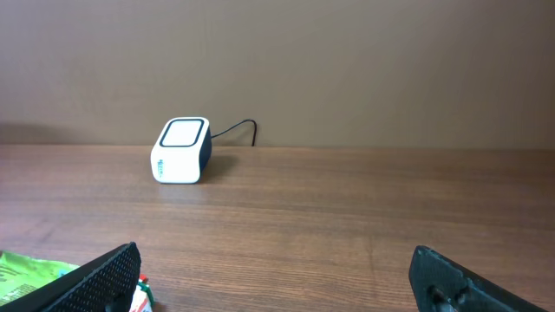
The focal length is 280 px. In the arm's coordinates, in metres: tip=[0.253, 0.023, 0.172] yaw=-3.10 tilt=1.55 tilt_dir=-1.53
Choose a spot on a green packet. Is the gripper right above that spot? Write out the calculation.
Green packet: pixel (28, 273)
Spot straight below the gripper: below the image
Offset right in the image ≈ -0.272 m
Offset up in the image ≈ 0.144 m
Image right, in the arm's axes = (cos(yaw), sin(yaw)) = (cos(-3.10), sin(-3.10)) = (-0.999, -0.042)
Image up, in the arm's axes = (-sin(yaw), cos(yaw)) = (0.042, -0.999)
Move = offset right · image right + offset up · image up = -0.272 · (-0.999, -0.042) + 0.144 · (0.042, -0.999) = (0.278, -0.132) m
New position = tip + move = (0.253, 0.023) + (0.278, -0.132) = (0.531, -0.109) m
Length of the move = √(0.278² + (-0.132)²) = 0.308 m
Lined up (within 0.02 m)? 0.308 ≥ 0.02, so no
